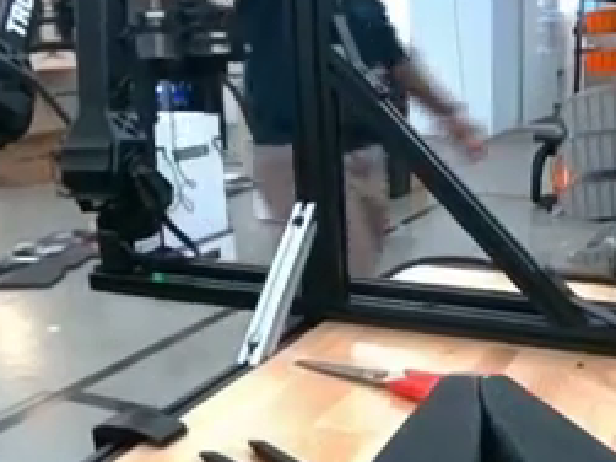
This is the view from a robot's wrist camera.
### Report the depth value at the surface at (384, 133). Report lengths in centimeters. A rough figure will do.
65cm

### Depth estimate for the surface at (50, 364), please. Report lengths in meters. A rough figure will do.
2.82m

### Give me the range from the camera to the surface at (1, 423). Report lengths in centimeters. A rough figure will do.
242cm

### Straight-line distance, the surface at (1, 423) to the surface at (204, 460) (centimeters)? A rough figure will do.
216cm

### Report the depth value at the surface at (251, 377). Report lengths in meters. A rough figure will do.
0.60m

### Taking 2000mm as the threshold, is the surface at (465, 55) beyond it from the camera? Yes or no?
Yes

